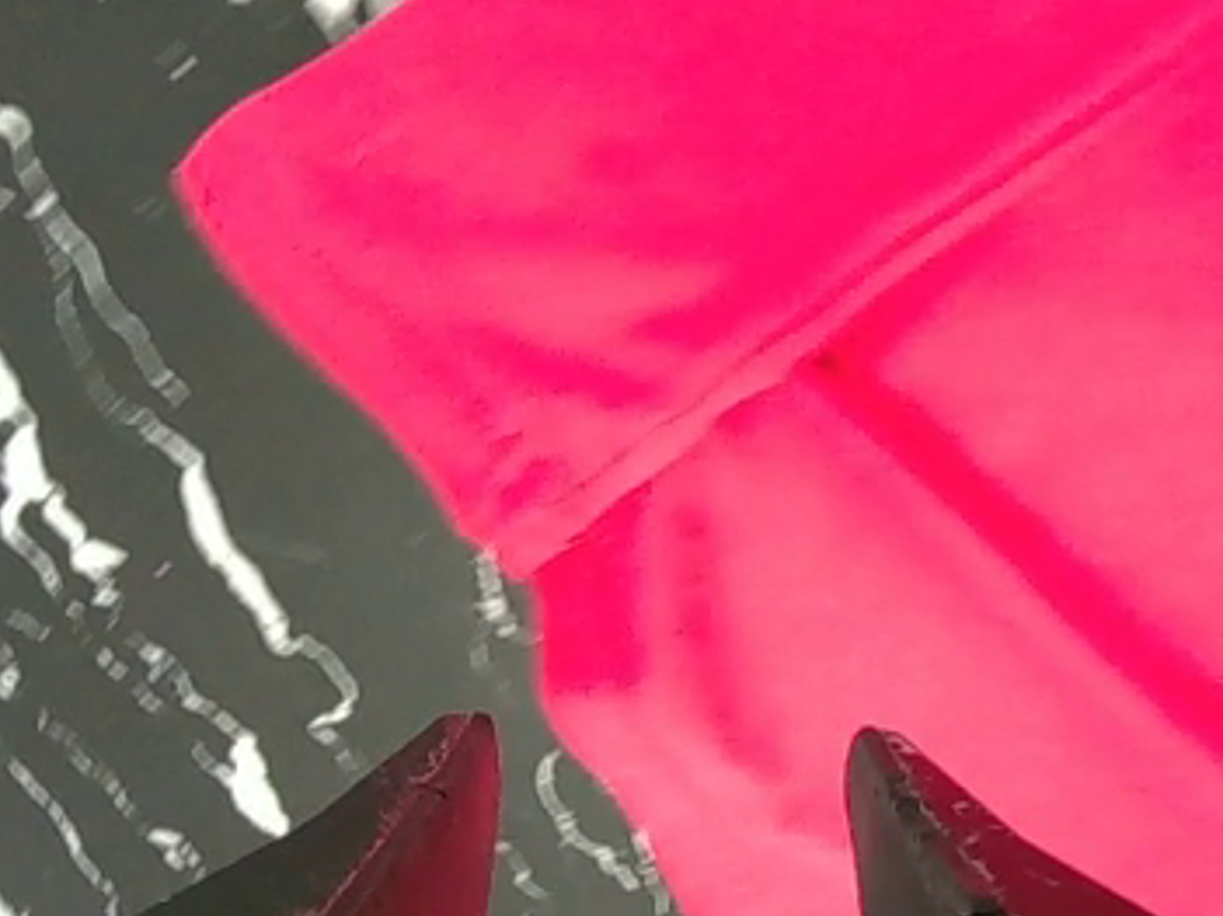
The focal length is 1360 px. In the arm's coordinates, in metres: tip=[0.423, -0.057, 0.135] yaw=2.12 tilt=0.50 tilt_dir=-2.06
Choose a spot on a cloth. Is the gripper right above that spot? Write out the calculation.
Cloth: pixel (1088, 259)
Spot straight below the gripper: (845, 430)
Error right in the picture ≈ 0.039 m
Error up in the picture ≈ 0.033 m
Picture right, in the arm's axes = (cos(yaw), sin(yaw)) = (cos(2.12), sin(2.12)) = (-0.522, 0.853)
Picture up, in the arm's axes = (-sin(yaw), cos(yaw)) = (-0.853, -0.522)
Move = error right × picture right + error up × picture up = 0.039 × (-0.522, 0.853) + 0.033 × (-0.853, -0.522) = (-0.049, 0.016) m
Goal = tip + move = (0.423, -0.057) + (-0.049, 0.016) = (0.374, -0.041) m
Length of the move = √((-0.049)² + 0.016²) = 0.052 m
Lined up (within 0.02 m)? 0.052 ≥ 0.02, so no
